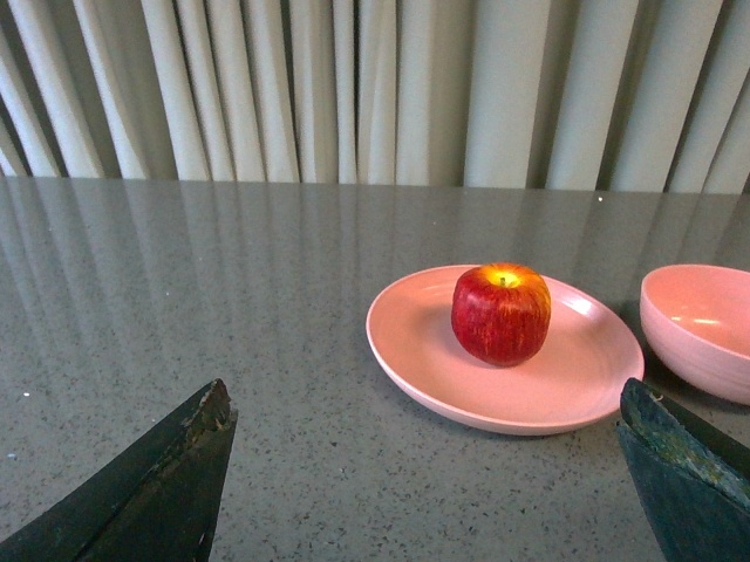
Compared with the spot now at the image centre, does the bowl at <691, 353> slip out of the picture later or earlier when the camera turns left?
Earlier
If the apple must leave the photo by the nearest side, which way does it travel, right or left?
Right
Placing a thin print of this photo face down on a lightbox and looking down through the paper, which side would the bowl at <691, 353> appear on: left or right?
Left
